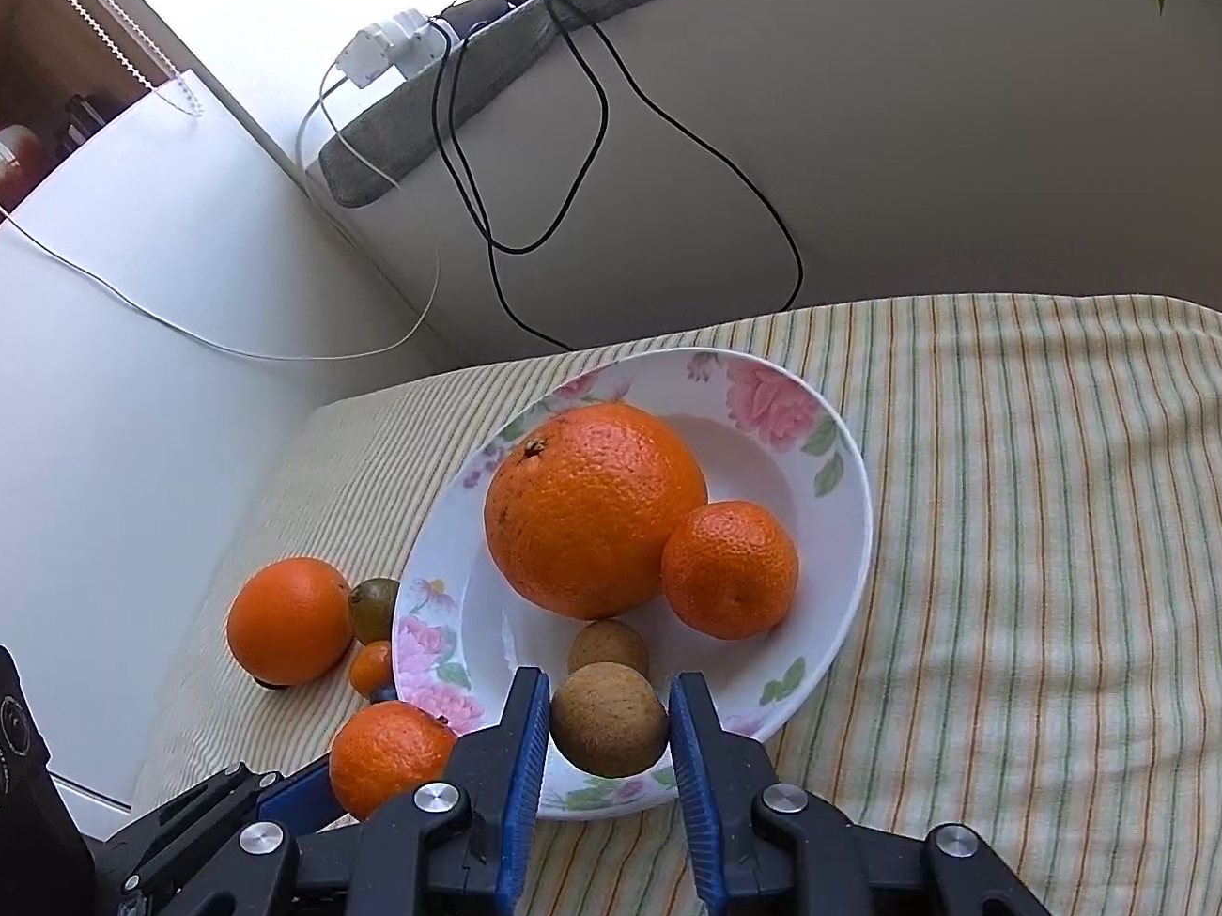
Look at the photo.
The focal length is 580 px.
What does the tiny mandarin at x=731, y=561 measure across?
A) 37 millimetres
B) 19 millimetres
A
What would you say the width of the small brown fruit at x=606, y=709 is?
A) 16 millimetres
B) 27 millimetres
C) 9 millimetres
B
Find which of the small brown fruit at x=606, y=709 and the tiny mandarin at x=731, y=561 lies farther from the camera.
A) the tiny mandarin
B) the small brown fruit
A
What's the depth of the flowered plate in this frame?
A) 190 millimetres
B) 126 millimetres
A
